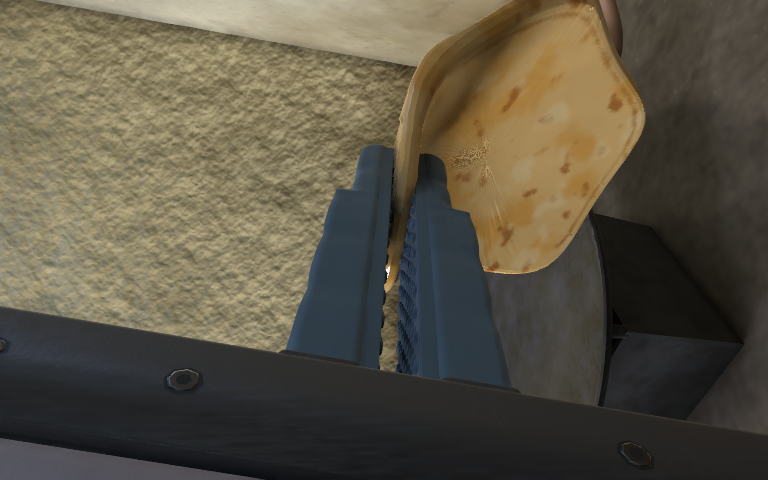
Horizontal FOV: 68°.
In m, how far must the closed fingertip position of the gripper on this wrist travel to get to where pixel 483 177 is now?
0.070

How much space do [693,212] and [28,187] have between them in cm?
119.0

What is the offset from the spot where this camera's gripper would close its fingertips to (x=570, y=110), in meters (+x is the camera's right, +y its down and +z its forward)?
(0.080, -0.038, 0.054)

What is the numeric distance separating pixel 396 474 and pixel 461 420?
0.013 metres

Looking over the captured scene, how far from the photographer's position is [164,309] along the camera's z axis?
121.1 cm

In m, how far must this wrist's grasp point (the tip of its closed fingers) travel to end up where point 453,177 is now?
0.052

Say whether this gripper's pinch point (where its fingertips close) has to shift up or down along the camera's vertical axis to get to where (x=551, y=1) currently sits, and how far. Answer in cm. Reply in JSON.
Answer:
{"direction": "up", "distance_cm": 6.1}

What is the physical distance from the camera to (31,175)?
1.149 m

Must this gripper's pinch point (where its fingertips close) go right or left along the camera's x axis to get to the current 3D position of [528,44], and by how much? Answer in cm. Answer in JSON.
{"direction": "right", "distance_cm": 4.8}

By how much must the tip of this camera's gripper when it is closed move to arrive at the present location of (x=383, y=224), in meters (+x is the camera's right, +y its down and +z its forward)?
(-0.005, 0.017, -0.061)

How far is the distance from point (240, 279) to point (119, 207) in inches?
11.24

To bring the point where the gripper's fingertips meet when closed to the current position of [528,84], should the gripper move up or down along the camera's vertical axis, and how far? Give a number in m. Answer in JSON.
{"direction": "up", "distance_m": 0.043}

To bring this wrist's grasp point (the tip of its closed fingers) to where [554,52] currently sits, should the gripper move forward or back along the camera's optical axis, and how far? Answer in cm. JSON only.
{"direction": "forward", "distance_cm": 2.0}

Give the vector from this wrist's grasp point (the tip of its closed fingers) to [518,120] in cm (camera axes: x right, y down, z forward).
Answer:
(5.4, -3.1, 4.3)

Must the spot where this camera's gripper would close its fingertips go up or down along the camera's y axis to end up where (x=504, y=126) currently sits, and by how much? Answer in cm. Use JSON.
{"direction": "up", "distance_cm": 2.8}

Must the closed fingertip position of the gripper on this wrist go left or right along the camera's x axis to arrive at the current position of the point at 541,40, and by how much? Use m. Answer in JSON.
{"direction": "right", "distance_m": 0.054}

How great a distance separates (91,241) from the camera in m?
1.178

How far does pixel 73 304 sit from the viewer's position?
3.870 ft

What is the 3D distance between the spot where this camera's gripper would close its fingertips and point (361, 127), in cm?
107.2

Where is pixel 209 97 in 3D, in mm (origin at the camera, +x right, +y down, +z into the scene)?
(-364, -297, 1196)
